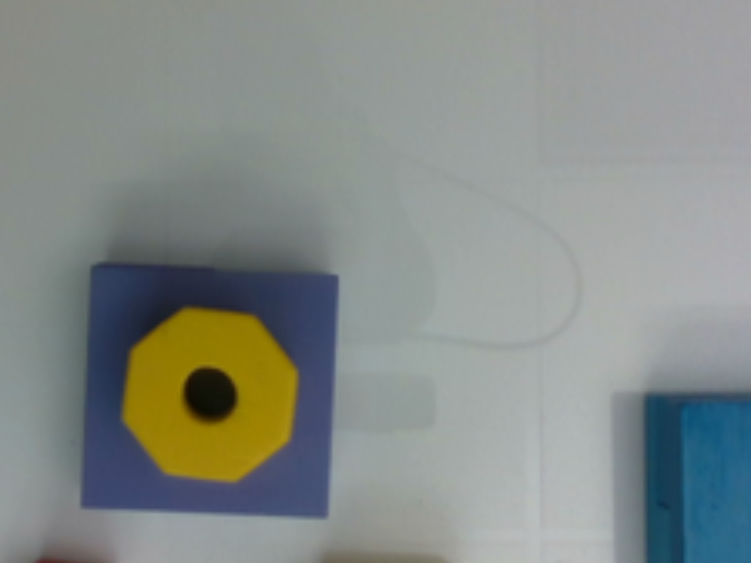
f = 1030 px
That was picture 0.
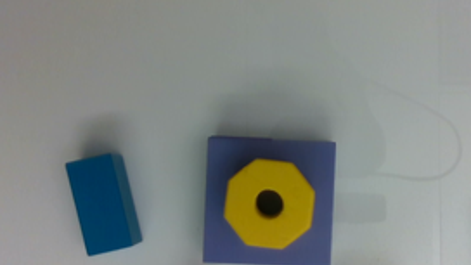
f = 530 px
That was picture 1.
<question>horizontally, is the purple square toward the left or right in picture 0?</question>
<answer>Left</answer>
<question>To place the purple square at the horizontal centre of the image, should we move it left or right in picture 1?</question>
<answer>Left</answer>
